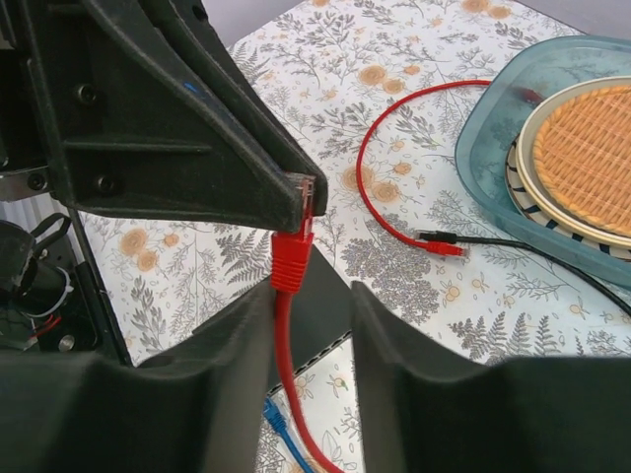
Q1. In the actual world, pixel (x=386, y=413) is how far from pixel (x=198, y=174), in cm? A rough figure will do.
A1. 9 centimeters.

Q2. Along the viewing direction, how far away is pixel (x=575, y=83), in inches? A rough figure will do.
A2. 17 inches.

